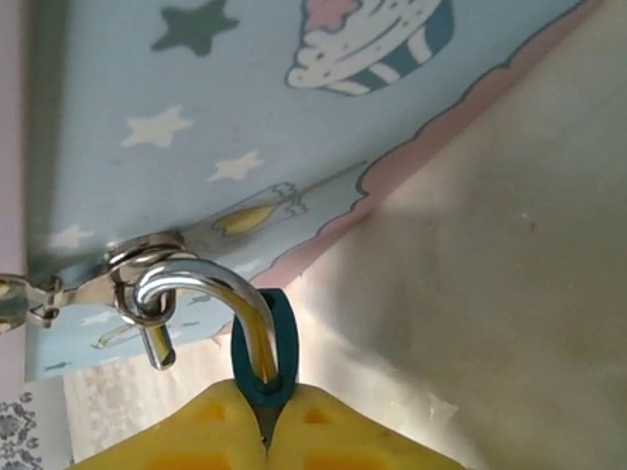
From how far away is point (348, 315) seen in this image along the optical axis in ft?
0.381

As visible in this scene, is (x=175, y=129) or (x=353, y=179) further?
(x=353, y=179)

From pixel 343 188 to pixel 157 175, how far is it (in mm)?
33

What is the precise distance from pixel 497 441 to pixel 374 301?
1.25 inches

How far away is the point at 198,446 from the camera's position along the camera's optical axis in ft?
0.237

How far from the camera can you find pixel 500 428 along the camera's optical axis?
0.283 feet

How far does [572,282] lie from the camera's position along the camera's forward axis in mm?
72

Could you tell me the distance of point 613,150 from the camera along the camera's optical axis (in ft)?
0.214

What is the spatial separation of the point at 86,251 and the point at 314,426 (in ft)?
0.130

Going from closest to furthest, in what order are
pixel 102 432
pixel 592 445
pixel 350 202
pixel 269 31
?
pixel 269 31 → pixel 592 445 → pixel 350 202 → pixel 102 432

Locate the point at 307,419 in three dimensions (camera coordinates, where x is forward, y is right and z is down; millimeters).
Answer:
(82, -1, 27)

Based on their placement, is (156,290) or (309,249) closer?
(156,290)

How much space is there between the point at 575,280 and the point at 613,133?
0.061ft

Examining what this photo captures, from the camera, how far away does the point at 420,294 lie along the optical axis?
97mm

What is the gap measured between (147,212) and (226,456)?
0.033m

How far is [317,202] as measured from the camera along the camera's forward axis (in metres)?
0.087

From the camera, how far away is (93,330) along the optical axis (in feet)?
0.338

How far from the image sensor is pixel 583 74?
0.067 metres

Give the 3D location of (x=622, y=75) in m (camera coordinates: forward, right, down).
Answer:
(0.063, 0.034, -0.018)

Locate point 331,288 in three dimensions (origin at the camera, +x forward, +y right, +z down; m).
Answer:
(0.120, 0.004, 0.011)

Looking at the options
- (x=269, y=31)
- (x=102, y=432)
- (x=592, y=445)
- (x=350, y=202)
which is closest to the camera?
(x=269, y=31)

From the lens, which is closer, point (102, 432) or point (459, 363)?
point (459, 363)

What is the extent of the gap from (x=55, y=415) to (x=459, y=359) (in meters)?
0.723
